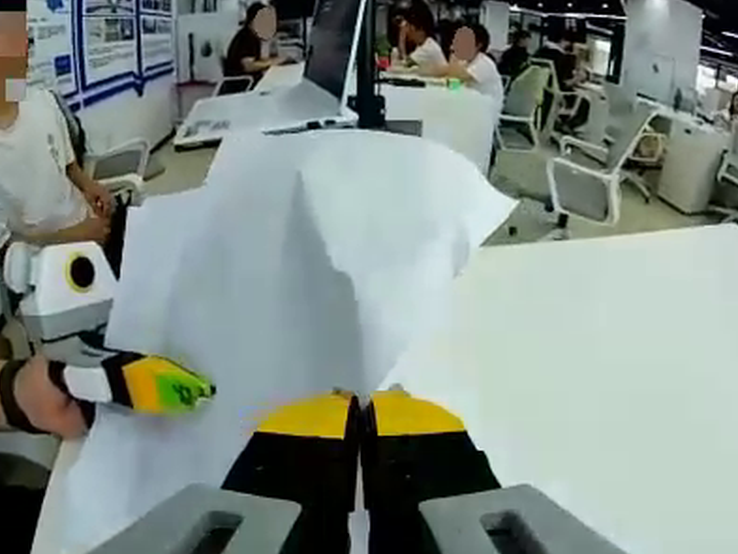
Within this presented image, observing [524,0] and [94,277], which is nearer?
[94,277]

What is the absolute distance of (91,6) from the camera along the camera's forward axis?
155.9cm

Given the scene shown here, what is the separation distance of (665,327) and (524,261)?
210 mm

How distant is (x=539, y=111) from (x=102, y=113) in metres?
3.00

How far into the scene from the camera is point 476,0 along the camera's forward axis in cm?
421.4

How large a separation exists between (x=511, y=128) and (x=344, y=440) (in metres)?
2.69

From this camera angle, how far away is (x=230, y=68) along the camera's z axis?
289.3cm

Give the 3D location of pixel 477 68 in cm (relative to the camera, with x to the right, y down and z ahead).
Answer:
(71.5, -131.2, 220.5)

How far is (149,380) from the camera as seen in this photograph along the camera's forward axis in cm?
17.3

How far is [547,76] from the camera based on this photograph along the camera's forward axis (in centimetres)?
227.8

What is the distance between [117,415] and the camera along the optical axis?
0.712 feet

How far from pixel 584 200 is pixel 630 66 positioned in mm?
4093

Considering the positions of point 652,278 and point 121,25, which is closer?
point 652,278

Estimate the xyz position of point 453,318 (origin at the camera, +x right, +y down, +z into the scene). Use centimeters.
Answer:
(8.7, 4.4, 40.0)

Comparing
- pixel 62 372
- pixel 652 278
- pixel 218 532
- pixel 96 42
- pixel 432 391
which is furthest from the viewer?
pixel 96 42

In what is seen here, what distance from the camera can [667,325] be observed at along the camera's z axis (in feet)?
1.23

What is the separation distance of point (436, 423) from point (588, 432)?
0.26 meters

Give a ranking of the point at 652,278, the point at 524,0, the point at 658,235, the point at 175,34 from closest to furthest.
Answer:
the point at 652,278 < the point at 658,235 < the point at 175,34 < the point at 524,0

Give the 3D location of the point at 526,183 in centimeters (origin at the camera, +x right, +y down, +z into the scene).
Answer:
(113.4, -64.1, 260.6)

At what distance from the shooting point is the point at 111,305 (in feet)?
0.80

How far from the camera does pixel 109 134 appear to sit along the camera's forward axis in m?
2.20

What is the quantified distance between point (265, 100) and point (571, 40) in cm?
467.6
